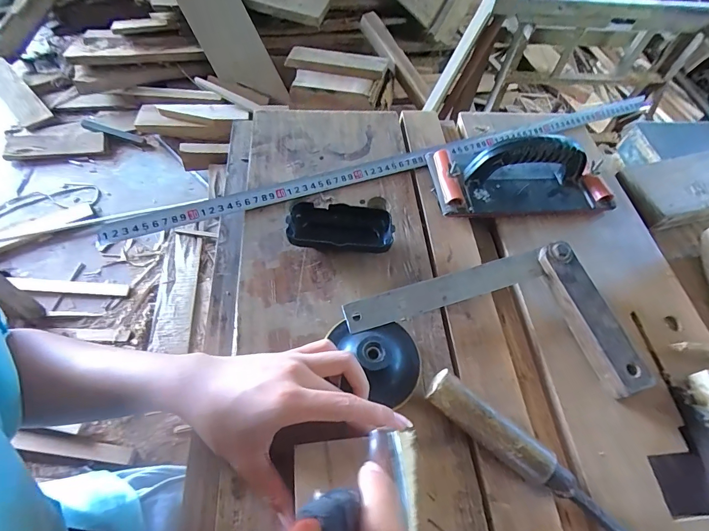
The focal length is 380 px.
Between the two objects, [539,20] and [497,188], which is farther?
[539,20]

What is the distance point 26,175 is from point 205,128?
85.9 centimetres

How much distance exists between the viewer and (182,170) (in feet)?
5.734

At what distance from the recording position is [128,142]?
1.909 metres

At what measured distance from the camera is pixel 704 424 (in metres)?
0.327

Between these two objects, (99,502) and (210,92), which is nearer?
(99,502)

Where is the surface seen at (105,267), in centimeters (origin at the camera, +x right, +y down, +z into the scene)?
(-94.7, 0.8, 144.1)

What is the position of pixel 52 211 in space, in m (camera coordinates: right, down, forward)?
(-1.285, -0.228, 1.609)

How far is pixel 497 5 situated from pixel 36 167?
2.076m

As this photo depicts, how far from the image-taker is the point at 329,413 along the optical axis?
10.22 inches

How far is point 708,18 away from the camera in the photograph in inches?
46.67

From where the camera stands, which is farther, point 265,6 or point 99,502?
point 265,6

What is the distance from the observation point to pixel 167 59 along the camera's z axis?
2.063 meters

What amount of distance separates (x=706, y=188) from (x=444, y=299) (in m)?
0.440

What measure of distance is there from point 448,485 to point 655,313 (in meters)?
0.300

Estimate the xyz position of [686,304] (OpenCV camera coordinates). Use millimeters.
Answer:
(361, 43, 412)

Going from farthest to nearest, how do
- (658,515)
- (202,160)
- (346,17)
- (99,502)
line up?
(346,17) → (202,160) → (99,502) → (658,515)

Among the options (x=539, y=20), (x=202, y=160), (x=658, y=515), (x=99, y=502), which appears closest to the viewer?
(x=658, y=515)

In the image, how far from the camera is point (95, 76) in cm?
206.9

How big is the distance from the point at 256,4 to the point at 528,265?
238.8cm

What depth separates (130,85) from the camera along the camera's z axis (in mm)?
2057

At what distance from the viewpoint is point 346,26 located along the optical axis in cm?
206.3

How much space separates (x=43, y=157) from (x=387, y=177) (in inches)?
82.14
